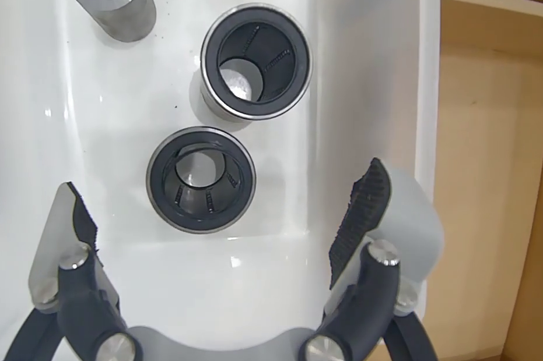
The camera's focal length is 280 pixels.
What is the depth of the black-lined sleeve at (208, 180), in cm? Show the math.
Physical size: about 5.3 cm
Opposite edges: (146, 180), (255, 180)
Apparent size = 255 - 146 = 109 px
Distance = focal length * physical size / apparent size = 280 * 5.3 / 109 = 13.6 cm
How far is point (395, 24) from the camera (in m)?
0.118
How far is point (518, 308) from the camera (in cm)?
24.9
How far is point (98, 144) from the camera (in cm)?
19.2
